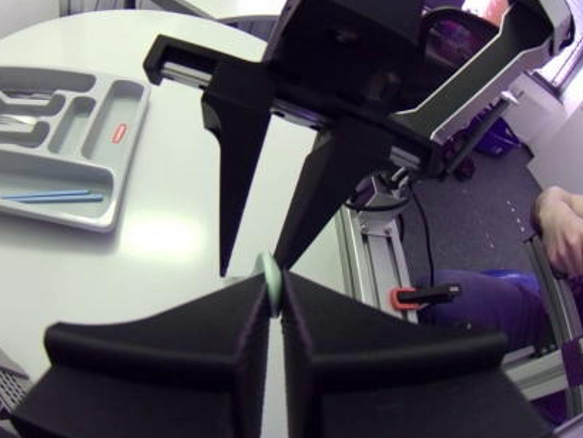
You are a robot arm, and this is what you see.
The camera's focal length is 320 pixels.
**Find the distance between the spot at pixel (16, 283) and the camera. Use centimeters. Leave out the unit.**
26.6

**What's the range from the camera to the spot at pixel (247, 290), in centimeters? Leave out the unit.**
8.4

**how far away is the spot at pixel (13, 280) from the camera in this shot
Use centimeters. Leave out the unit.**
26.6

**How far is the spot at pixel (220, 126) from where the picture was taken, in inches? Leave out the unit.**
5.1

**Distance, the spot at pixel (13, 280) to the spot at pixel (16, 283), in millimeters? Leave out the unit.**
6

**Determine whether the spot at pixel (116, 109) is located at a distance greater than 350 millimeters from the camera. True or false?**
True.

